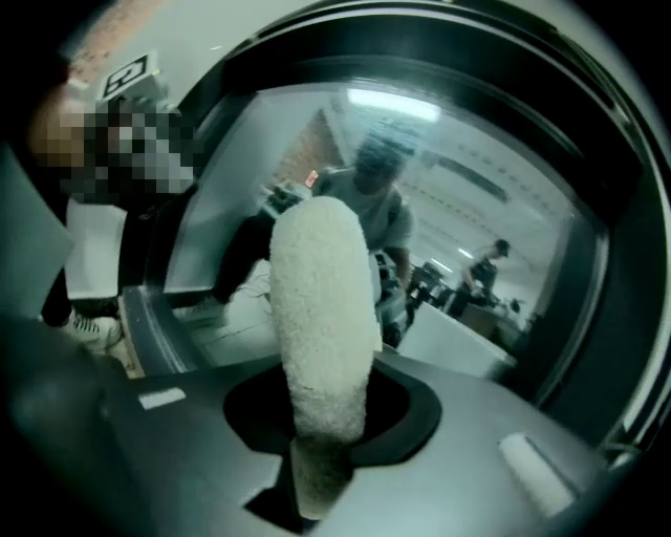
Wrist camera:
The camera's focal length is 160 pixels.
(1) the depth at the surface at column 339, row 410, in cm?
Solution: ~6.1 cm.
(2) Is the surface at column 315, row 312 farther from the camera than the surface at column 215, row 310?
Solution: No.
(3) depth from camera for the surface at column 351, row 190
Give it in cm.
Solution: ~50.6 cm.
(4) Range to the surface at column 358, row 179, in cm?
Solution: ~47.4 cm.
